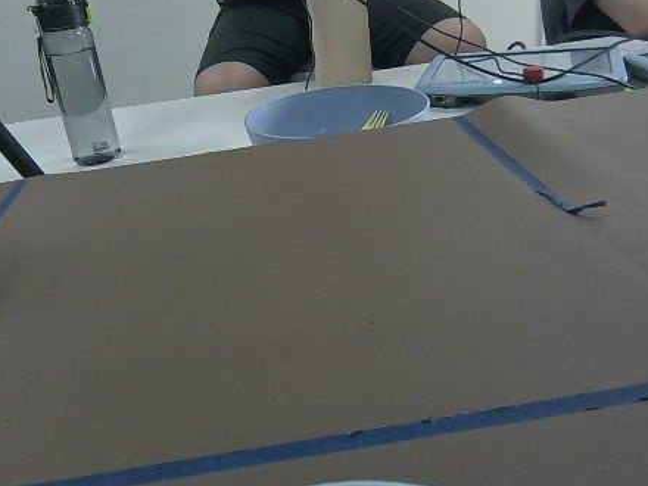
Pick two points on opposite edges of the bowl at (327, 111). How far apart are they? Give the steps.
Real span ≈ 19.6 cm
Opposite edges: (245, 124), (425, 95)
Span in the image = √((425 - 245)² + (124 - 95)²) = 182 px
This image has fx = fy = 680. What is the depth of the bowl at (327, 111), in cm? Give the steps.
Depth = focal length · real span / span in the image = 680 · 19.6 / 182 = 73.2 cm
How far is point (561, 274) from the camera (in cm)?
37.0
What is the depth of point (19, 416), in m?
0.32
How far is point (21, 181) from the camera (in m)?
0.62
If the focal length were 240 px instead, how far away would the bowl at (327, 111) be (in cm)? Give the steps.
Depth = focal length · real span / span in the image = 240 · 19.6 / 182 = 25.8 cm
